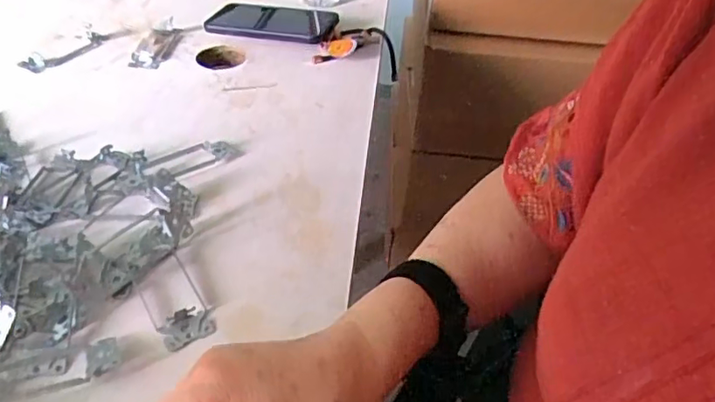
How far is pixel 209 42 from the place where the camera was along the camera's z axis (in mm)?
693

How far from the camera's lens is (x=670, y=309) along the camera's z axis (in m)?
0.215

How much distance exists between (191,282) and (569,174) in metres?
0.274

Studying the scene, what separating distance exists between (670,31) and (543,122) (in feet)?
0.482

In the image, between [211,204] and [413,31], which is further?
[413,31]

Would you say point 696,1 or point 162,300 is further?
point 162,300

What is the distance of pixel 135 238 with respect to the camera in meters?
0.433

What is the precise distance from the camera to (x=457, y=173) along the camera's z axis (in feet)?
3.641

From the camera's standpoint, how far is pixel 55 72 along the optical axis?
0.628m

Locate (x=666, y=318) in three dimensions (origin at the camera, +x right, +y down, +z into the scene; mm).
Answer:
(120, 45, 216)

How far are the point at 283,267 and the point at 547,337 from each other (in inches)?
9.07

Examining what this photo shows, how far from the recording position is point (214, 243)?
0.452m

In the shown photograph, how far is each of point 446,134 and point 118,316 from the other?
2.454ft

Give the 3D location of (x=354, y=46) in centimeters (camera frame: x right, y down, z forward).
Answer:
(-0.4, -18.3, 66.0)

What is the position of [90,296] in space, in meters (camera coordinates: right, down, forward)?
(-0.189, 0.068, 0.395)

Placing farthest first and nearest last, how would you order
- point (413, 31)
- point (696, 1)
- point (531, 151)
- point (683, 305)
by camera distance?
point (413, 31) → point (531, 151) → point (696, 1) → point (683, 305)

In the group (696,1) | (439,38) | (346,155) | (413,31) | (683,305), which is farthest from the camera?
(413,31)

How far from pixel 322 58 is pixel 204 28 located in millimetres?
168

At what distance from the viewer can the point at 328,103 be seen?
0.600 metres

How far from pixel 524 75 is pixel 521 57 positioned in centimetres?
3.9

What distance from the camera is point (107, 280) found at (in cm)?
41.4

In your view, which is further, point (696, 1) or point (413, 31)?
point (413, 31)

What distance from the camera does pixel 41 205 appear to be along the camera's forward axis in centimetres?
46.0
